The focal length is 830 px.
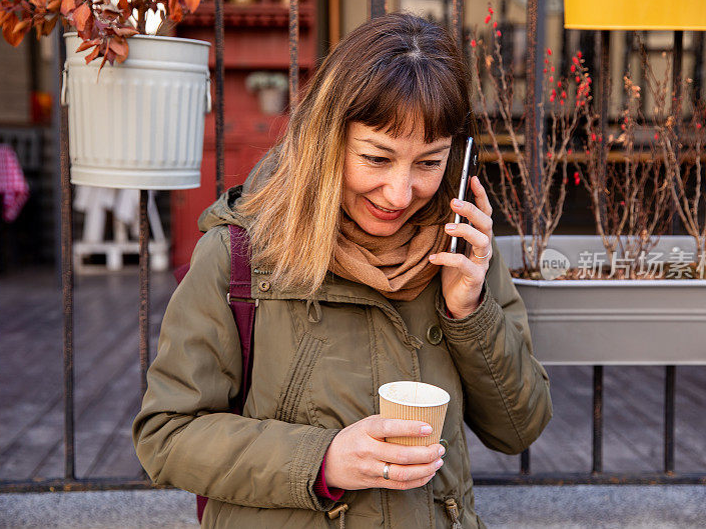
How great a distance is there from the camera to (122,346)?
4.25m

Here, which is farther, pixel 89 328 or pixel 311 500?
pixel 89 328

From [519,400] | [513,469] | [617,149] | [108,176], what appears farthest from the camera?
[617,149]

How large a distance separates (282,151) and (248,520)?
622 millimetres

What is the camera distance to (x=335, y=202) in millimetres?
1323

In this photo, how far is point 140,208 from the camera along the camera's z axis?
1.86 meters

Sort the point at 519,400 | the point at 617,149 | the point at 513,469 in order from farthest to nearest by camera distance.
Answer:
the point at 617,149
the point at 513,469
the point at 519,400

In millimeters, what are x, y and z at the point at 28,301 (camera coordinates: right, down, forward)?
(-2100, 240, 5401)

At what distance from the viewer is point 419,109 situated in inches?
50.2

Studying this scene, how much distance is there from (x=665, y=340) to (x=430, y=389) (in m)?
0.72

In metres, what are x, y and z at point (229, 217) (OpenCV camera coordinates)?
(-0.21, -0.08, 1.40)

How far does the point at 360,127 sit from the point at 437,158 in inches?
5.3

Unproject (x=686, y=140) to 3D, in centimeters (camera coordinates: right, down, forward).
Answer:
(85, -32, 212)

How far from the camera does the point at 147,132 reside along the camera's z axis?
1.71 metres

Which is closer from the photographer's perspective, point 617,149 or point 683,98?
point 683,98

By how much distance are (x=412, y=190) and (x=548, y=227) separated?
0.57 m

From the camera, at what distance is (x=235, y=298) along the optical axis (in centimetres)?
136

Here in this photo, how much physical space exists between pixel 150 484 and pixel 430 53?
47.4 inches

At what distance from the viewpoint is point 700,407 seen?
11.1 ft

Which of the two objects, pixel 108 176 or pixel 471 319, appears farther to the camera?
pixel 108 176

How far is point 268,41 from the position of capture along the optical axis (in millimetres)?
6507

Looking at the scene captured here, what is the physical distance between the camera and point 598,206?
1.82 metres

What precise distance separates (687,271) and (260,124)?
494 cm
